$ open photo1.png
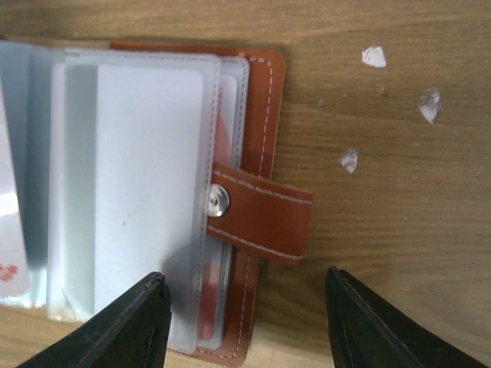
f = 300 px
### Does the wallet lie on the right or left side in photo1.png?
left

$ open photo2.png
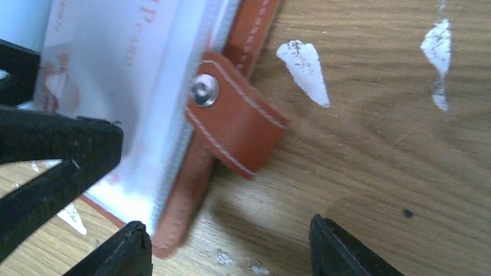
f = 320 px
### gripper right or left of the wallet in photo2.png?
right

